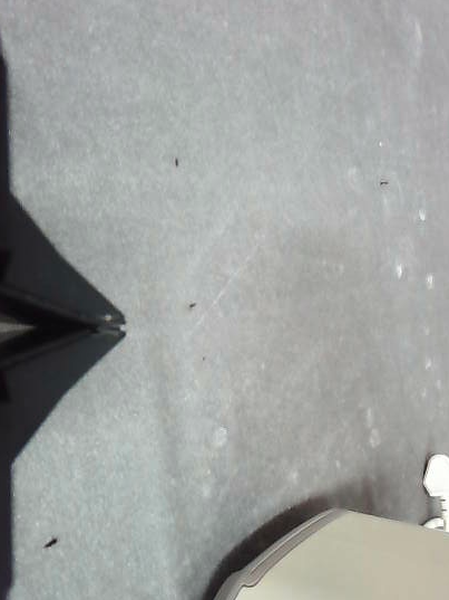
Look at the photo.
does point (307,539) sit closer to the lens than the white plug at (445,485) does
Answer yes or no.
yes
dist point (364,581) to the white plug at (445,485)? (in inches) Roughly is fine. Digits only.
10
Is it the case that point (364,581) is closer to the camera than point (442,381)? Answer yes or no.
yes
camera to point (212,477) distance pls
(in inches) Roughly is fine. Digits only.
10
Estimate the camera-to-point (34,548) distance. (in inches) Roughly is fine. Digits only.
7
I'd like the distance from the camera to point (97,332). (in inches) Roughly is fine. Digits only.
4
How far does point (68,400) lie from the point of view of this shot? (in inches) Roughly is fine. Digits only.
8
